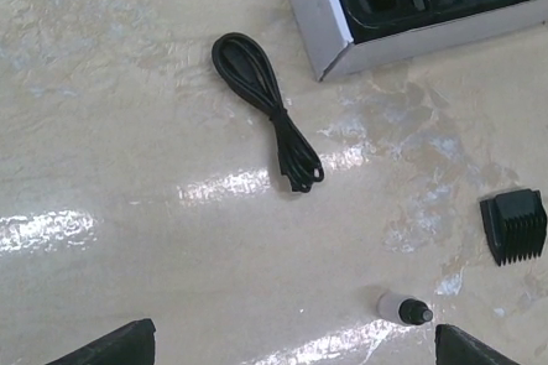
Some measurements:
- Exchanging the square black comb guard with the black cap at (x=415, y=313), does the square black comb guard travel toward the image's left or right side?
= left
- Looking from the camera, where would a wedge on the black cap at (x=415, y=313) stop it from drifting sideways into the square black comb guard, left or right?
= right
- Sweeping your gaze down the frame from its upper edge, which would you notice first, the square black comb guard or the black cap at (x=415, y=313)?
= the square black comb guard
